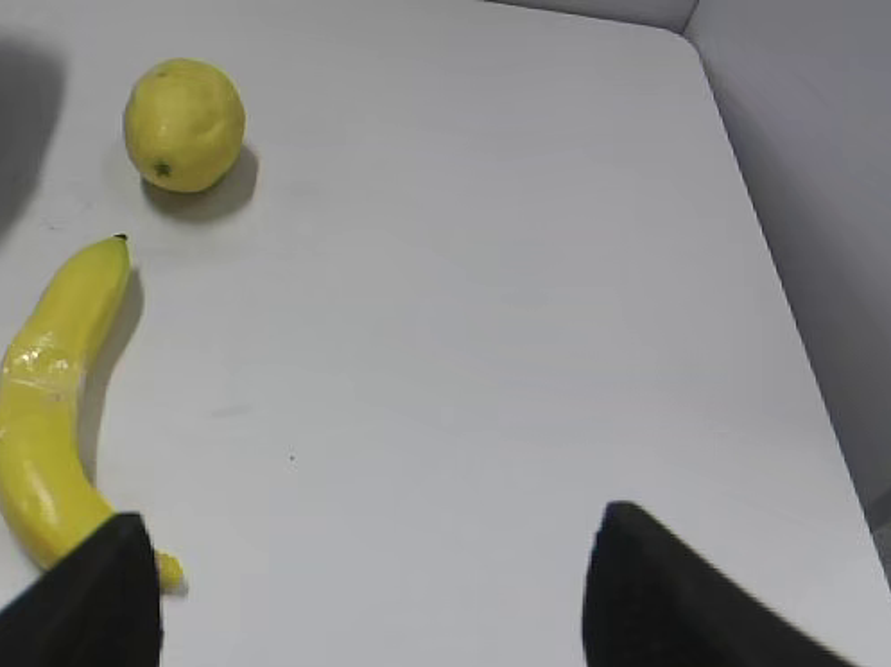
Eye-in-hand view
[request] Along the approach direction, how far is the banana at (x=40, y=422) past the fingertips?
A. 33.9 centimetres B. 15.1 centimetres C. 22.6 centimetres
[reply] C
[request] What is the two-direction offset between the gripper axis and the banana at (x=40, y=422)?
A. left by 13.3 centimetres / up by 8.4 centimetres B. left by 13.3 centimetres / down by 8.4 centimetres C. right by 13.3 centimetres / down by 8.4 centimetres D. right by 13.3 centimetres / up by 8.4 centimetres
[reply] B
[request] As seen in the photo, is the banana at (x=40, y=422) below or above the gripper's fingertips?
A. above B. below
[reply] A
